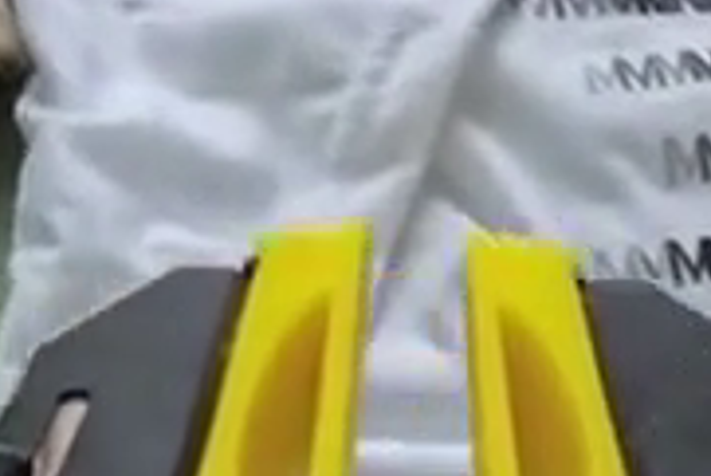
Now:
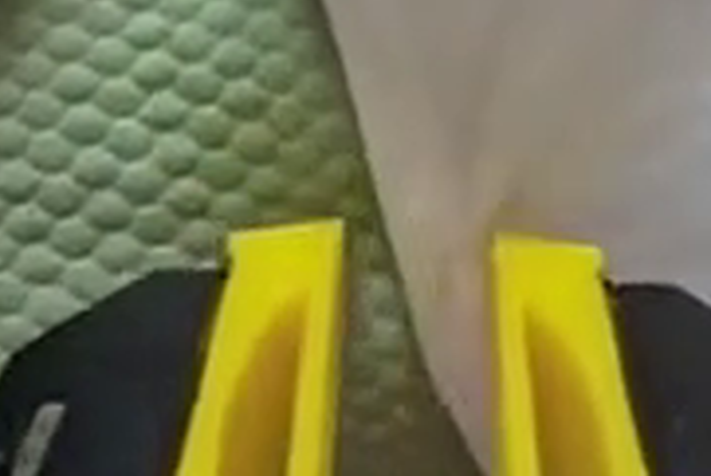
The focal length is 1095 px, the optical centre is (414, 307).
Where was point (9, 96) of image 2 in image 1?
out of view
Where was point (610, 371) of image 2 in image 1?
moved
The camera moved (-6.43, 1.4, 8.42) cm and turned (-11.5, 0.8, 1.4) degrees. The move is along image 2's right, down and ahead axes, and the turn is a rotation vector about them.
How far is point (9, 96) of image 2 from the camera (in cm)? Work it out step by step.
Match in image 1: out of view, so can't triangulate
Depth ≈ 17.5 cm
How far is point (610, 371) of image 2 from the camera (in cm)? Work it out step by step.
Match in image 1: it moved, so can't triangulate
Depth ≈ 10.2 cm
